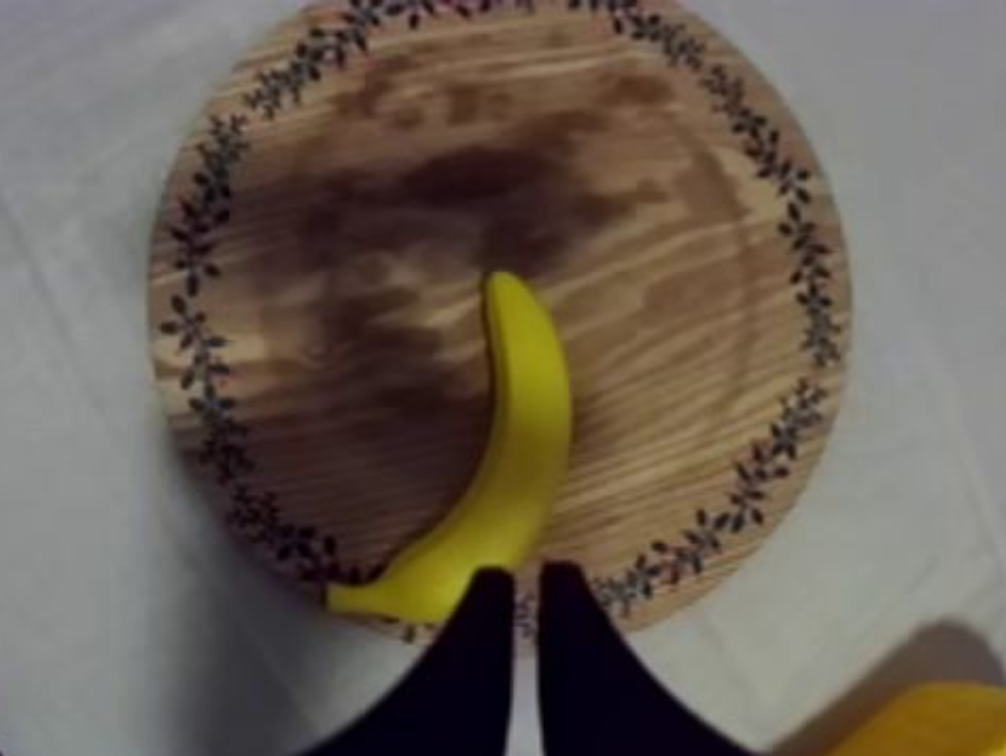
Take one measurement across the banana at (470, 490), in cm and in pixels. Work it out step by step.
Physical span ≈ 12.2 cm
Edges: (406, 618), (553, 329)
Span in pixels = √((553 − 406)² + (618 − 329)²) = 324 px
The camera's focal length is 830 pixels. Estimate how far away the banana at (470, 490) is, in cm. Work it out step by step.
Depth = focal length × physical span / span in pixels = 830 × 12.2 / 324 = 31.3 cm
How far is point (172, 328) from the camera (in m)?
0.298
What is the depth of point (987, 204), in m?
0.395
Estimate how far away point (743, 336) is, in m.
0.354
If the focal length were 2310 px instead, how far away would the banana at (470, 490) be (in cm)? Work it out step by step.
Depth = focal length × physical span / span in pixels = 2310 × 12.2 / 324 = 87.0 cm
